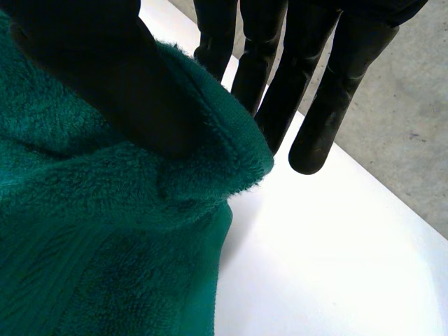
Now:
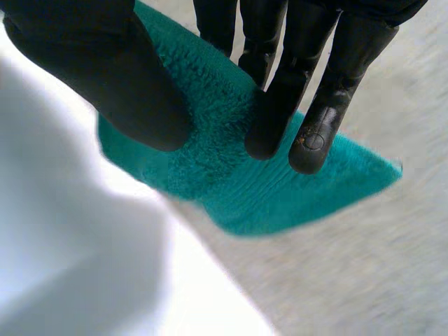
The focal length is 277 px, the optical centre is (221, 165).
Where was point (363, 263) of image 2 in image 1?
out of view
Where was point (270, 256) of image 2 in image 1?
[413, 133]
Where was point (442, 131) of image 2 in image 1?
out of view
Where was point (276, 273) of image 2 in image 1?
[422, 152]
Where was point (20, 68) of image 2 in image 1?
out of view
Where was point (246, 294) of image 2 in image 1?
[383, 181]
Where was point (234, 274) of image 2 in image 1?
[366, 160]
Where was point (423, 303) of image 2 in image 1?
out of view
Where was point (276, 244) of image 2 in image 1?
[422, 117]
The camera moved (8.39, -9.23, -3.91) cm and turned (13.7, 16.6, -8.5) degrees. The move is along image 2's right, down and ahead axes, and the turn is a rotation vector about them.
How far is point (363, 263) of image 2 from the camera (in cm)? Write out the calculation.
Match in image 1: out of view, so can't triangulate
Depth by eye ≈ 57.9 cm
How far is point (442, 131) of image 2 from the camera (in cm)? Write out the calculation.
Match in image 1: out of view, so can't triangulate
Depth by eye ≈ 53.3 cm
